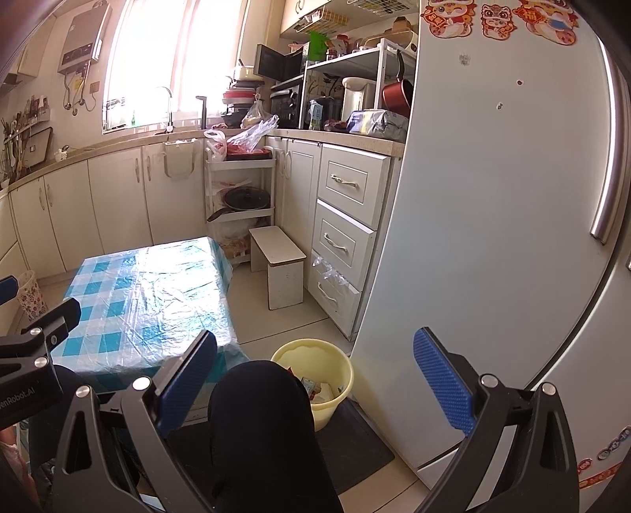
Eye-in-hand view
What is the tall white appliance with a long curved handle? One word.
Refrigerator

What distance is there between the white refrigerator at (493,237) and the round yellow plastic bucket at (342,365)? A rough figure will do. Answer in a sentence.
Measured point to point, the white refrigerator at (493,237) and the round yellow plastic bucket at (342,365) are 0.51 m apart.

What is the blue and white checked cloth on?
The blue and white checked cloth is on a table.

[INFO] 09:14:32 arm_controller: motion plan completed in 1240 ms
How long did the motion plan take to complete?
The motion plan took 1240 ms to complete.

Check whether the distance from the camera to the white refrigerator at (493,237) exceeds 0.4 m. Answer yes or no.
no

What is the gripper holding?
Nothing, it's empty

Please compare the round yellow plastic bucket at (342,365) and point (516,223) and say which is nearer to the camera. Answer in a sentence.
Checking the round yellow plastic bucket at (342,365) against point (516,223), the one with less depth is point (516,223).

How much farther than point (450,305) is point (208,163) from the camera? A rough figure will do. Answer in a sentence.
Point (208,163) is farther from the camera than point (450,305) by 0.67 m.

